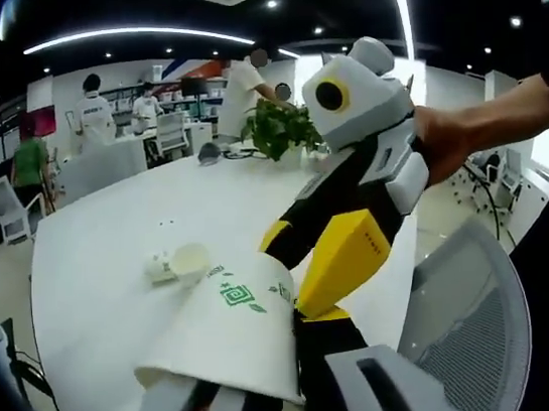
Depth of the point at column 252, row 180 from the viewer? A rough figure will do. It's about 0.8 m away.
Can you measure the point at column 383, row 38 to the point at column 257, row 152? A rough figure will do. Approximately 4.9 m.
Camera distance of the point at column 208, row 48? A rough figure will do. Looks like 4.5 m.
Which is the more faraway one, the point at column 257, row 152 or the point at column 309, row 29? The point at column 309, row 29 is the farther one.
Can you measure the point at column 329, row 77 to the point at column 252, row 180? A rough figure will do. It's about 0.7 m.
